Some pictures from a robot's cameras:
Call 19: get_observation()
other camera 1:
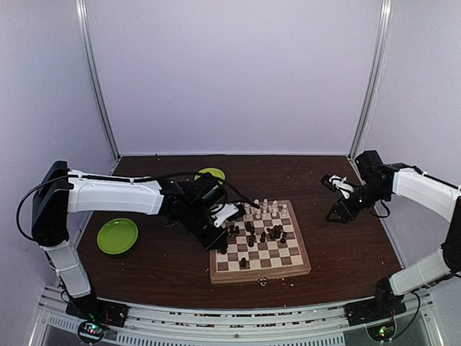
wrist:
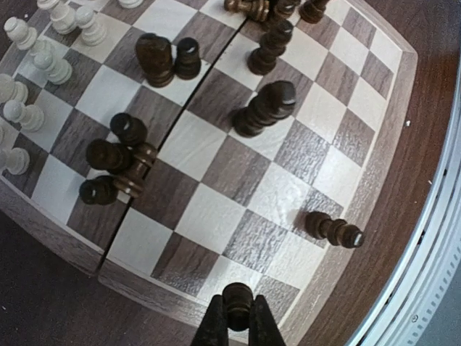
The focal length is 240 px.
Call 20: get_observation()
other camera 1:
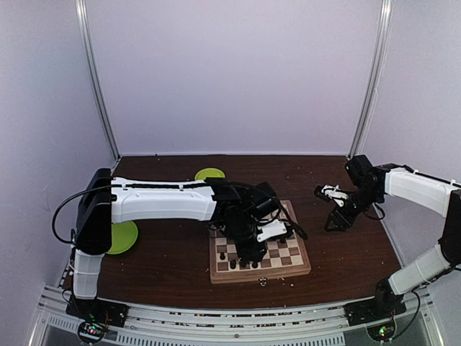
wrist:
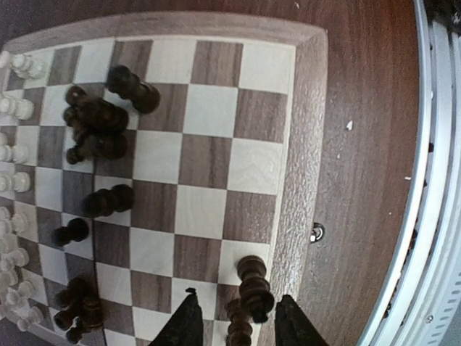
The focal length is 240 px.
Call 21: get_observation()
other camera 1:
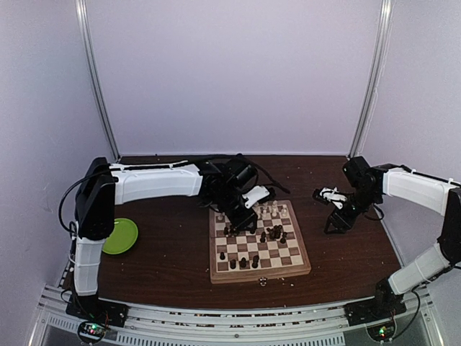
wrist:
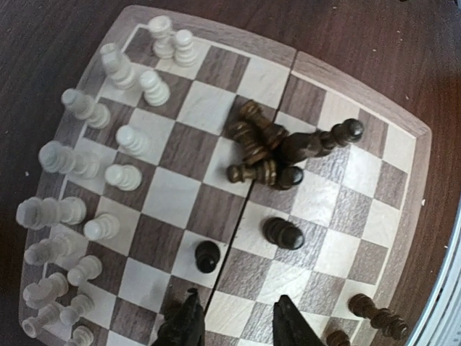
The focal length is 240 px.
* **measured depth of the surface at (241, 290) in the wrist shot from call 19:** 10 cm.
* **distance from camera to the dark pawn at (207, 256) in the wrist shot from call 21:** 12 cm.
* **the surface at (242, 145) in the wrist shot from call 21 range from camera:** 15 cm.
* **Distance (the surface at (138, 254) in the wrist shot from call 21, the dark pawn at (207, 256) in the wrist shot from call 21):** 5 cm.
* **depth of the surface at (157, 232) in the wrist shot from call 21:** 14 cm.
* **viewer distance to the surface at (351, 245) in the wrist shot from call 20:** 17 cm.
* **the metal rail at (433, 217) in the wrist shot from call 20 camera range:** 16 cm.
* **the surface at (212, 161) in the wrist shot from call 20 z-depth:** 14 cm.
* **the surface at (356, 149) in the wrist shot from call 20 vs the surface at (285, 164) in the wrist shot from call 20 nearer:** The surface at (285, 164) in the wrist shot from call 20.
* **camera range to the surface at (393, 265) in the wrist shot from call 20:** 17 cm.
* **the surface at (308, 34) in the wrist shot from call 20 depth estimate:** 14 cm.
